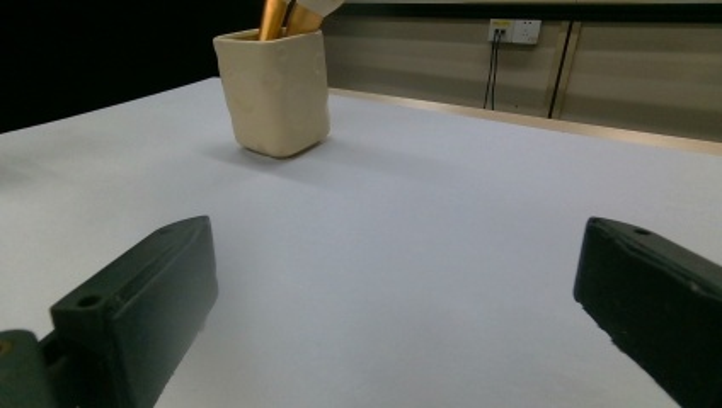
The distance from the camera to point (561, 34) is 1255 mm.
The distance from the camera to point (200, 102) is 546 mm.
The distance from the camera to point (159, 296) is 68 mm.
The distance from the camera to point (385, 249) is 237 mm.
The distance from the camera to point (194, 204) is 294 mm.
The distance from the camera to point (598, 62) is 1242 mm.
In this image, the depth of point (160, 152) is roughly 389 mm.
